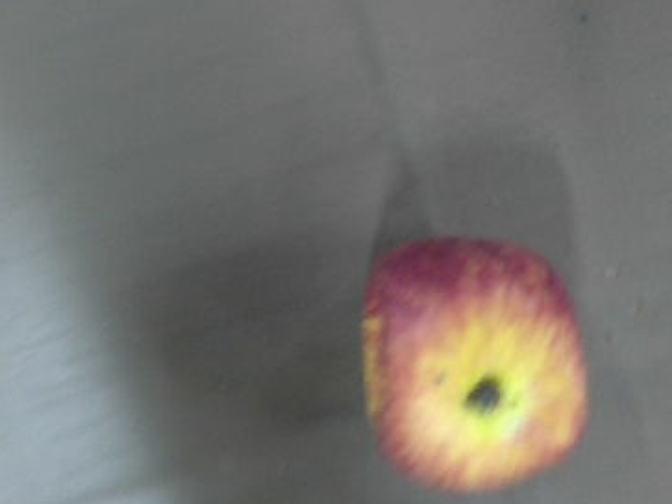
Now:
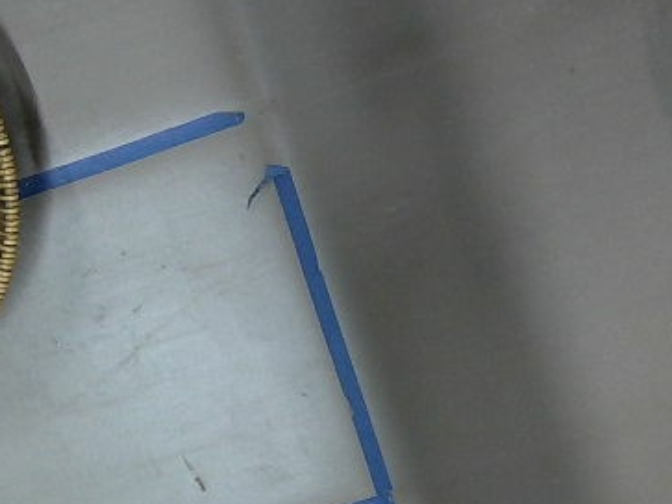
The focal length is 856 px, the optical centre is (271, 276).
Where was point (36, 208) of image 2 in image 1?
out of view
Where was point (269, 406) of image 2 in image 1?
out of view
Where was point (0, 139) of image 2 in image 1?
out of view
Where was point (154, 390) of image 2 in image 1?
out of view
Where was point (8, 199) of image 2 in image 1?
out of view
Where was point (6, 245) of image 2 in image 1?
out of view
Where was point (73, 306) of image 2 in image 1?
out of view
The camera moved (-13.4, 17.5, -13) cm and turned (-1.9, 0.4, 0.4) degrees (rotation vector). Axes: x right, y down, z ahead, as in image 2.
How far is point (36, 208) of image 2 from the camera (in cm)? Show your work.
In image 1: out of view, so can't triangulate
Depth: about 45.4 cm
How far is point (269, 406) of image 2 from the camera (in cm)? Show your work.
In image 1: out of view, so can't triangulate
Depth: about 47.9 cm
